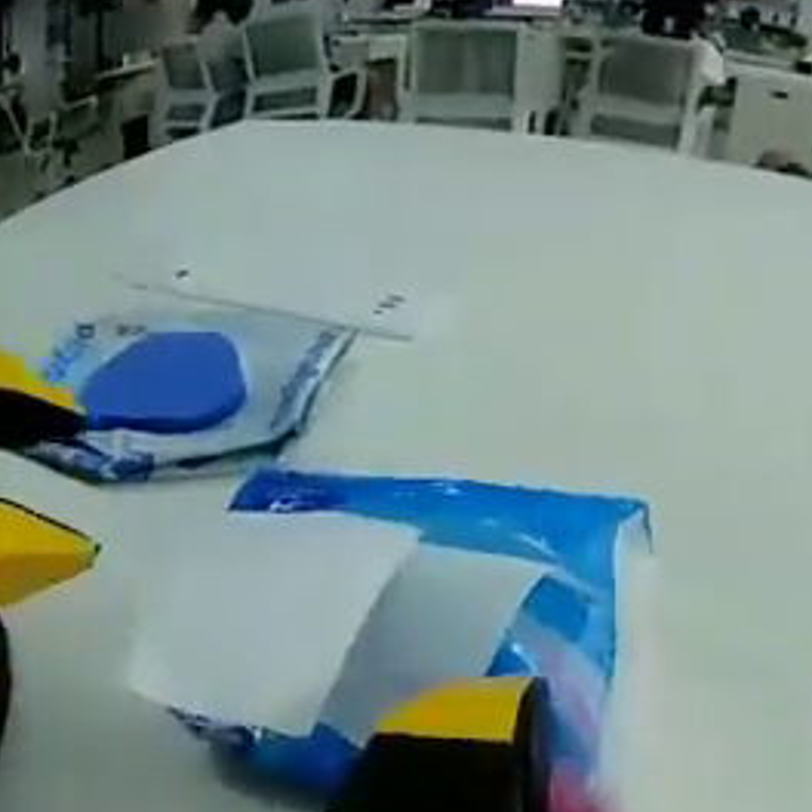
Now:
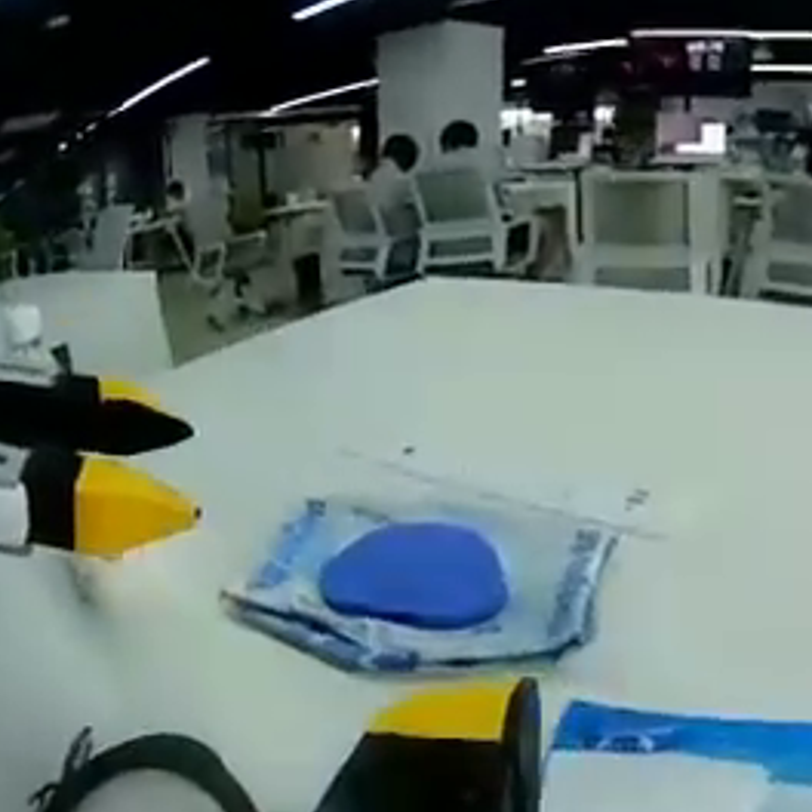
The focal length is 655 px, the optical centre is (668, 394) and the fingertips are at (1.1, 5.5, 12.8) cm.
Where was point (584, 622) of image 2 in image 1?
[304, 413]
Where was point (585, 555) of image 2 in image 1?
[321, 351]
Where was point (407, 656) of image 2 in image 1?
[143, 460]
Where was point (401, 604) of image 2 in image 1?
[145, 412]
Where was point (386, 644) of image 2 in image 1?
[126, 451]
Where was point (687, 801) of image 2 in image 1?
[330, 559]
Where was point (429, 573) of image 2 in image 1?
[174, 380]
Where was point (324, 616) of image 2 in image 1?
[78, 433]
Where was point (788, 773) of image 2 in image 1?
[441, 535]
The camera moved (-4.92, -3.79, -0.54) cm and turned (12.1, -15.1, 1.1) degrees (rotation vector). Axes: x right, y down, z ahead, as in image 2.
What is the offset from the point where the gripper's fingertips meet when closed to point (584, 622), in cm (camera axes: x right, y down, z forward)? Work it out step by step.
In image 1: (304, 413)
Lens distortion: too large to triangulate
Depth by eye ≈ 28.8 cm
Right of the camera ≈ -3.9 cm
Down from the camera ≈ 10.5 cm
From the fingertips = (right, down, depth) - fingertips = (-3.9, 10.5, 28.8) - (1.1, 5.5, 12.8) = (-5.0, 5.0, 16.0) cm
Would closing now pinch that exact spot? no
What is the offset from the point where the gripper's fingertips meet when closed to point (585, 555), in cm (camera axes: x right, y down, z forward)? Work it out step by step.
In image 1: (321, 351)
Lens distortion: too large to triangulate
Depth by eye ≈ 34.4 cm
Right of the camera ≈ -4.5 cm
Down from the camera ≈ 8.7 cm
From the fingertips = (right, down, depth) - fingertips = (-4.5, 8.7, 34.4) - (1.1, 5.5, 12.8) = (-5.6, 3.2, 21.6) cm
Would closing now pinch that exact spot? no
